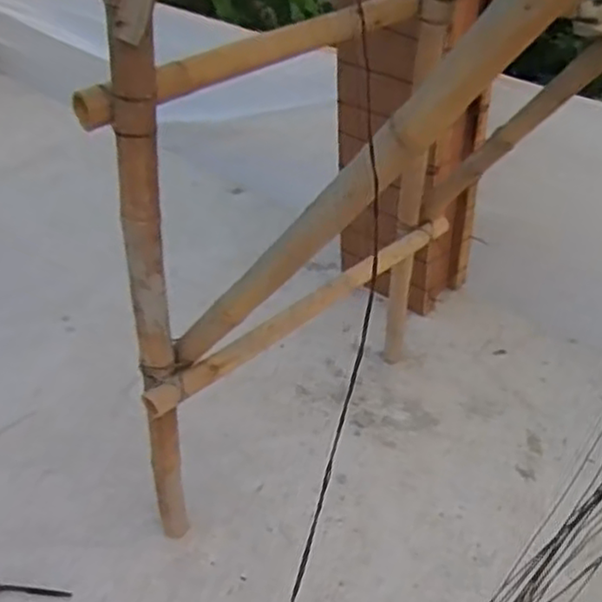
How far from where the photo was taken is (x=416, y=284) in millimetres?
2213

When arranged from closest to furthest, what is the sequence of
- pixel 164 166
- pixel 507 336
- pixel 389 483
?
pixel 389 483 < pixel 507 336 < pixel 164 166

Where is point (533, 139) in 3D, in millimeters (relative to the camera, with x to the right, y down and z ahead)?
(759, -525, 2218)

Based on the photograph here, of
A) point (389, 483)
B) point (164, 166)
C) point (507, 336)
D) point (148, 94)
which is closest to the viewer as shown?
point (148, 94)

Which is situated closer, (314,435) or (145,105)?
(145,105)

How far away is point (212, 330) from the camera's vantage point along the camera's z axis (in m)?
1.380

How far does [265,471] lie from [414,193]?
860 mm

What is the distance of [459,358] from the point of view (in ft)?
7.406

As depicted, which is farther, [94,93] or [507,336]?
[507,336]

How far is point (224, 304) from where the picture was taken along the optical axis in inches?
50.44

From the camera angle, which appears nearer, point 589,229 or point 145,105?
point 145,105

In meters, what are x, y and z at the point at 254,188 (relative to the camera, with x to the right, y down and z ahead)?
(-0.176, -0.445, 2.848)

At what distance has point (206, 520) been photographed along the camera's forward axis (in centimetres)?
177.9

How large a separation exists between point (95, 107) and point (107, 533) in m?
1.160

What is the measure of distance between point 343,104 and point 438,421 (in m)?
0.991

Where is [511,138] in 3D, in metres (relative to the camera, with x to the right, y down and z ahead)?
(0.474, -0.363, 1.533)

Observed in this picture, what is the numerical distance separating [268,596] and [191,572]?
0.197 metres

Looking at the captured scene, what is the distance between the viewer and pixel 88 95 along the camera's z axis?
1.104m

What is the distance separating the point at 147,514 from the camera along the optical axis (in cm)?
184.1

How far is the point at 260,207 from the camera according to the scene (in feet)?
9.545

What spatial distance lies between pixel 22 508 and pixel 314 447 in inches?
31.44

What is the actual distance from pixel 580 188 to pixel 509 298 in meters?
0.451

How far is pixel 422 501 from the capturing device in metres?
1.709
